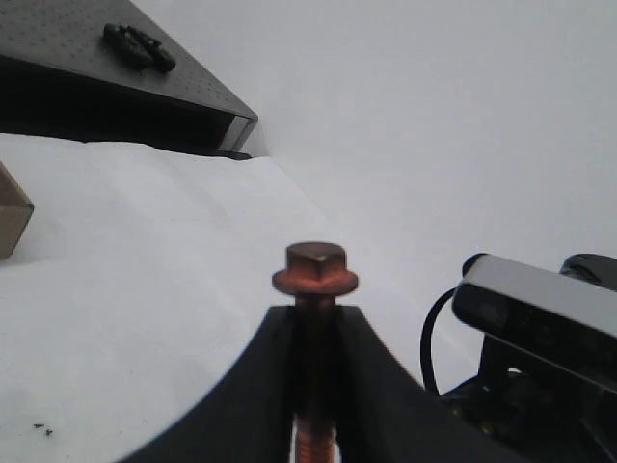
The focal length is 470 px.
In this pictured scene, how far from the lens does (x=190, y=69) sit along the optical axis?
859 millimetres

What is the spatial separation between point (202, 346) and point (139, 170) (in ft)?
0.87

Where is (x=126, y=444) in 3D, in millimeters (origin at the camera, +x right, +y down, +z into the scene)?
(-111, 141, 291)

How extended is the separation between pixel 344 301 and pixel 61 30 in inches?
20.18

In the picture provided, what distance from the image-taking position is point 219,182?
26.66 inches

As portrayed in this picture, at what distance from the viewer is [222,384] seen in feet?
0.27

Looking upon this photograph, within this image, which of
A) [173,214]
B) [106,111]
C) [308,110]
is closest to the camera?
[173,214]

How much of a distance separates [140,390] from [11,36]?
1.399 feet

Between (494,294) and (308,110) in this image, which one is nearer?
(494,294)

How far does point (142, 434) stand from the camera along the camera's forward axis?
303 mm

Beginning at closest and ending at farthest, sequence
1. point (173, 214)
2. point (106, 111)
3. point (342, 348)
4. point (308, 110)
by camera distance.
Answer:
point (342, 348)
point (173, 214)
point (106, 111)
point (308, 110)

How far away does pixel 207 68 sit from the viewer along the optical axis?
0.94m

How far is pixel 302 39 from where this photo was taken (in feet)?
2.71

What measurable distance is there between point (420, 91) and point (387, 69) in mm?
66

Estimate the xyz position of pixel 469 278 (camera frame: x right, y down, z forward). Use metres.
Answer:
(0.059, 0.025, 0.176)

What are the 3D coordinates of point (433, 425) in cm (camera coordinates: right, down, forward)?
(1.8, 3.1, 6.8)

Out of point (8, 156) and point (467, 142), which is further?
point (467, 142)

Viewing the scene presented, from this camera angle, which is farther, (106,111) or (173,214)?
(106,111)

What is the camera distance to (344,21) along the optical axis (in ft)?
2.56

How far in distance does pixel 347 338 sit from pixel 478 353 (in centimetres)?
67.3

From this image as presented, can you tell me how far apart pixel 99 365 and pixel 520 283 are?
27.8 centimetres

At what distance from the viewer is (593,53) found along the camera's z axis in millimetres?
610

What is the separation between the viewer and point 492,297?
0.551ft
